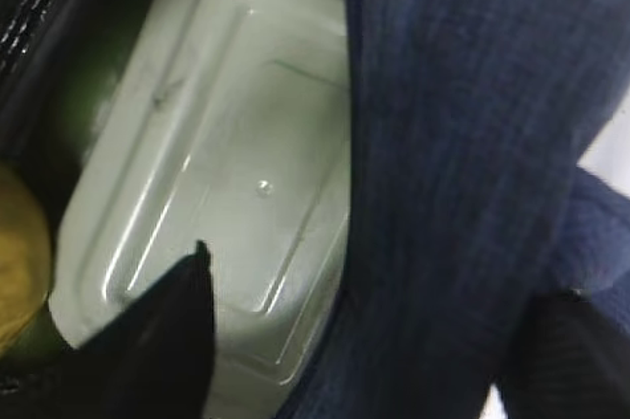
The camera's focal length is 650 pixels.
Input: What's the camera's distance to the lunch box at pixel <227, 171>? Use cm. Reply in plain English.
Output: Maybe 17.9 centimeters.
Input: How far must I translate sideways so my jaws align with the lunch box at pixel <227, 171>? Use cm. Reply in plain English.
Output: 3.4 centimeters left to line up with the lunch box at pixel <227, 171>.
